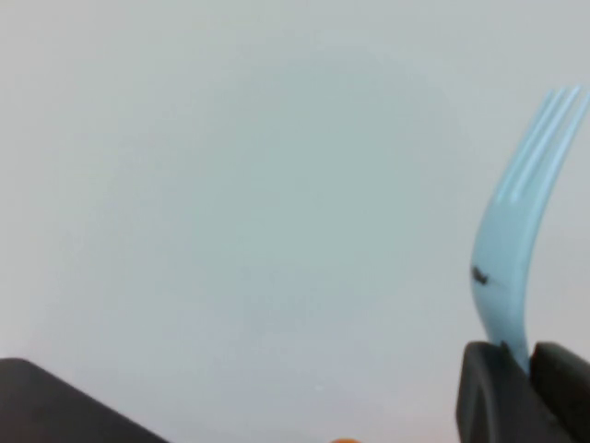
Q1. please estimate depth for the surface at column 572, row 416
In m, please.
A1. Approximately 0.086 metres

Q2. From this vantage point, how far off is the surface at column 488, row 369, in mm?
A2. Approximately 109 millimetres

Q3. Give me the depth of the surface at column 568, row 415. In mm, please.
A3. Approximately 86 millimetres

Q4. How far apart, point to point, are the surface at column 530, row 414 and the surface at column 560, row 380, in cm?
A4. Approximately 1.5 centimetres

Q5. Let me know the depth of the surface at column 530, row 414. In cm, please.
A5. Approximately 8.6 centimetres

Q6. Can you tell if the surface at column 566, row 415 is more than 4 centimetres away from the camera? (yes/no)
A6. Yes

